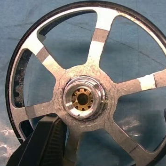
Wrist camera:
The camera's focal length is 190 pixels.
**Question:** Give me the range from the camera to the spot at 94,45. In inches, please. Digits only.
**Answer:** 3.3

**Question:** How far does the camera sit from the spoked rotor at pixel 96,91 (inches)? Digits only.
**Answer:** 3.3

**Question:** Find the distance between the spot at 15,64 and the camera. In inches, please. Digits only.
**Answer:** 3.6

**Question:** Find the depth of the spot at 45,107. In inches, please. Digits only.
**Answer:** 3.6

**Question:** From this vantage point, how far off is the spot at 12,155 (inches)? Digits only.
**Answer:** 2.6

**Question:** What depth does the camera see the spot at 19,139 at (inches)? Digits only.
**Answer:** 3.8

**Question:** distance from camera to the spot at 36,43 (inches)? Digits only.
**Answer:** 3.5

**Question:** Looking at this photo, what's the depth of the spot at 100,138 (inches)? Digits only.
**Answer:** 4.3

